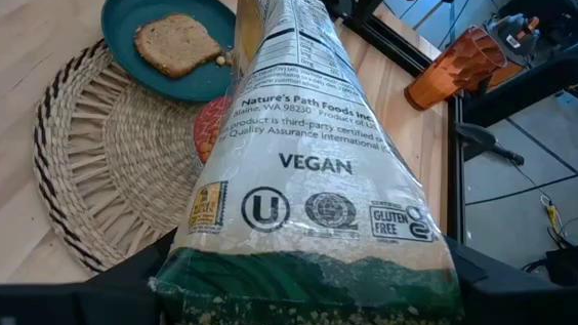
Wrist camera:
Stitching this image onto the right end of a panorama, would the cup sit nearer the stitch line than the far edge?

No

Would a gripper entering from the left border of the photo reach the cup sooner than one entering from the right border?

No

